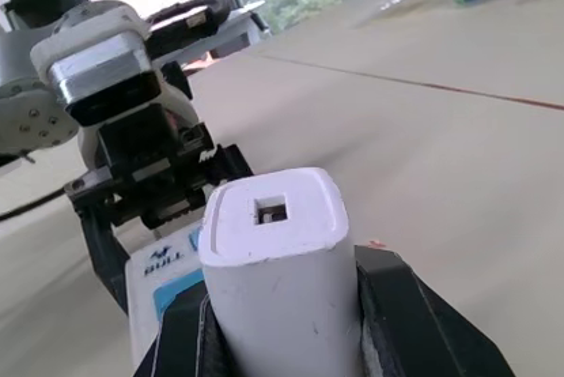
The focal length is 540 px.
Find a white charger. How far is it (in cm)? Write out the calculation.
Location: (277, 249)
Endpoints: (230, 348), (358, 322)
Span in pixels = √((358 - 230)² + (348 - 322)²) = 131 px
Real span ≈ 1.9 cm
Distance = focal length · real span / span in pixels = 540 · 1.9 / 131 = 7.8 cm
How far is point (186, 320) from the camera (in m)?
0.077
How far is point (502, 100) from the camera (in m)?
0.321
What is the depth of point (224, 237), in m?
0.078
